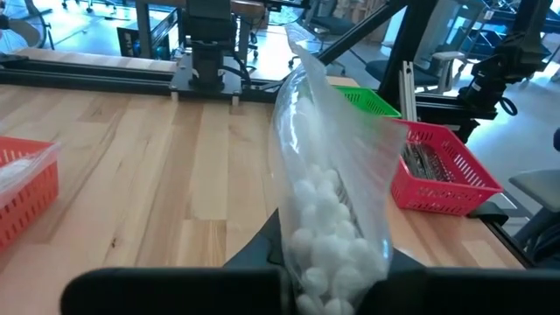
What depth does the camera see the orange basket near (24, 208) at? approximately 25 centimeters
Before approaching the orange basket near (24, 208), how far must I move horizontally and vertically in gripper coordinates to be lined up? left: 24 centimeters and down: 7 centimeters
